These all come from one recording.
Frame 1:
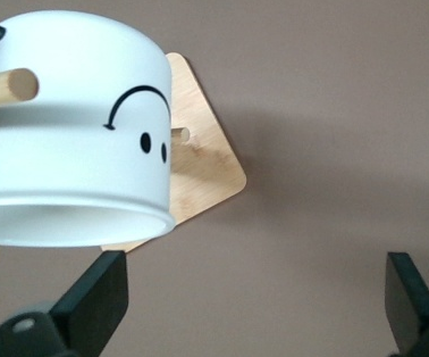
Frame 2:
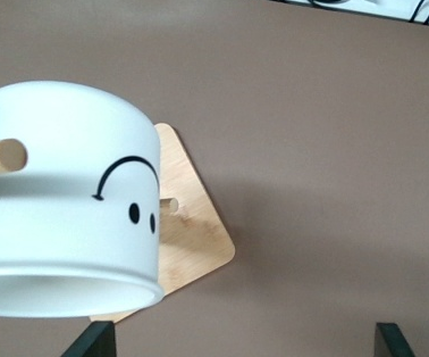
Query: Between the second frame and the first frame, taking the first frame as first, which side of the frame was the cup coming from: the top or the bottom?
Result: The top
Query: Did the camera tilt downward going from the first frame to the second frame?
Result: No
